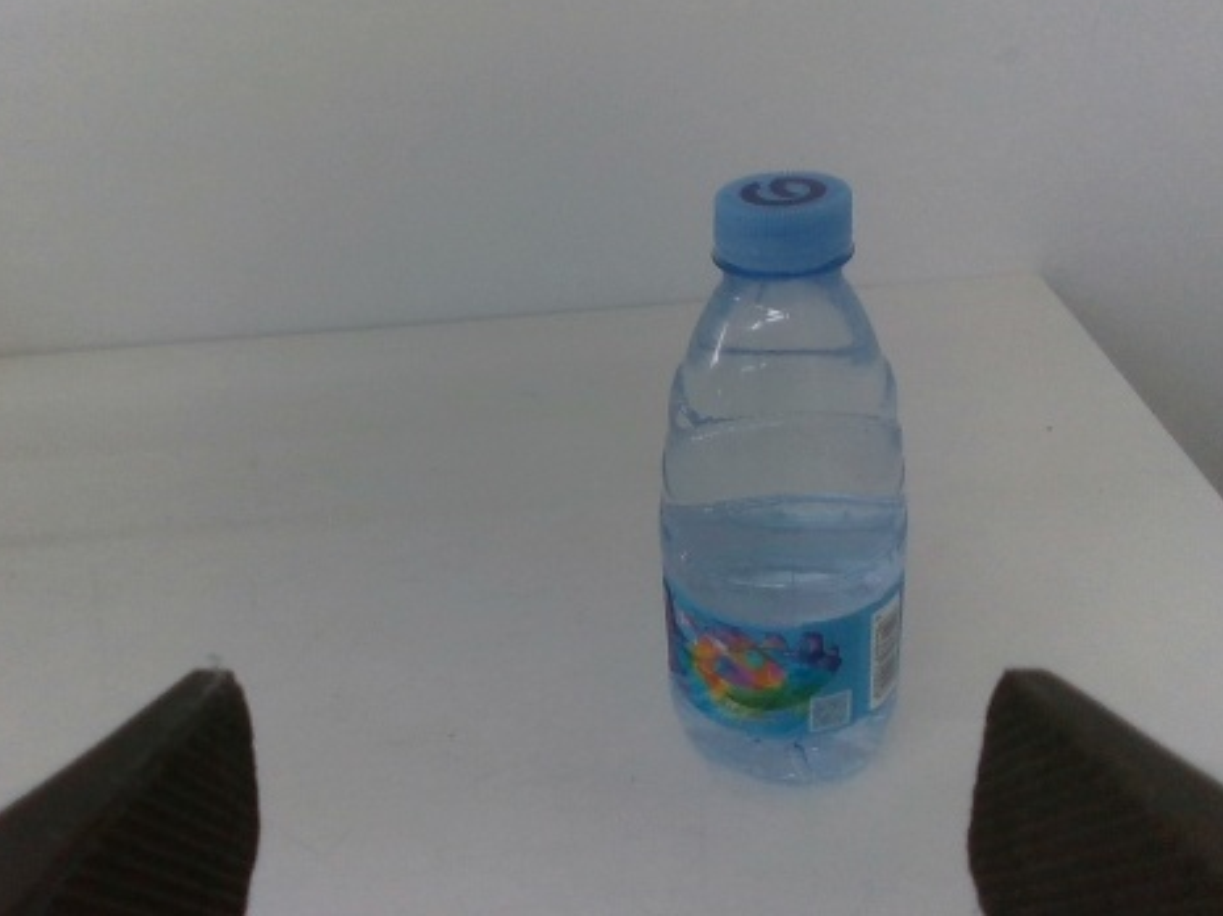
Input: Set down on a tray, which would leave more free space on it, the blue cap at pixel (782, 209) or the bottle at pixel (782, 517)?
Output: the blue cap
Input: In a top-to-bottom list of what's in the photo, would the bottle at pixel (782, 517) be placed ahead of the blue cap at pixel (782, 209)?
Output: no
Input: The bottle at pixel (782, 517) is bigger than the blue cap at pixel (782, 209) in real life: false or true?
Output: true
